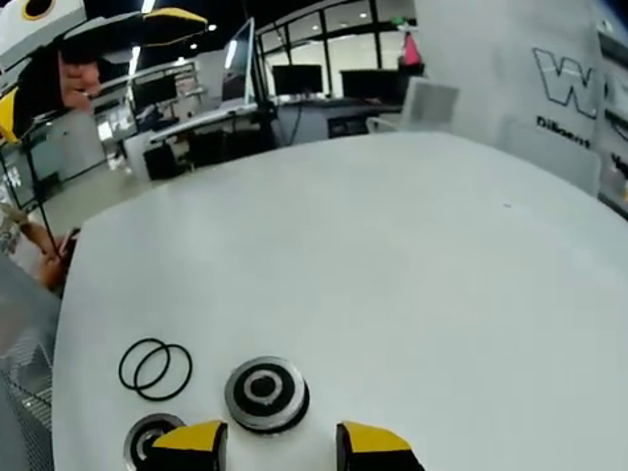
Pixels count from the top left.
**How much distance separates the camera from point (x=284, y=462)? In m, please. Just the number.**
0.102

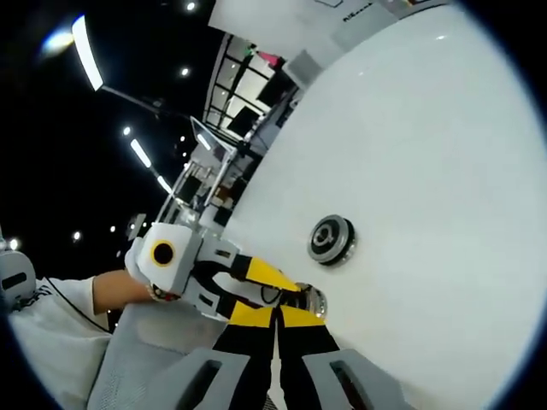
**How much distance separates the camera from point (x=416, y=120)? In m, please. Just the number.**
0.123

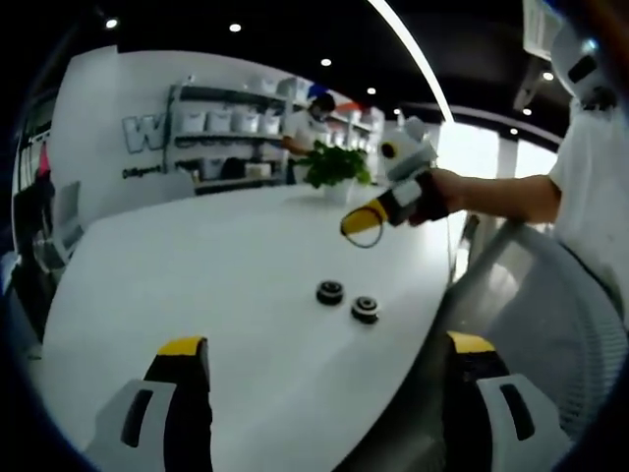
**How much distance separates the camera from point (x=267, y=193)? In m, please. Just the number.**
1.143

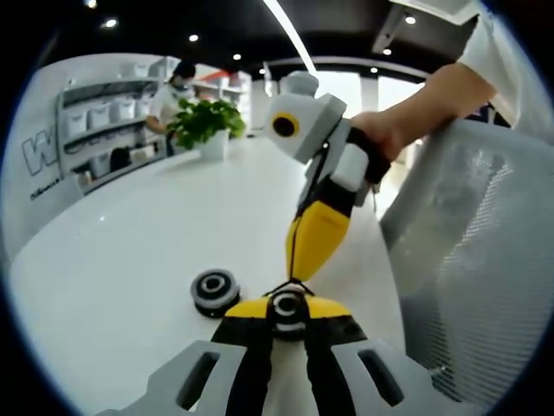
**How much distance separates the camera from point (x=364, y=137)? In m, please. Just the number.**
0.139

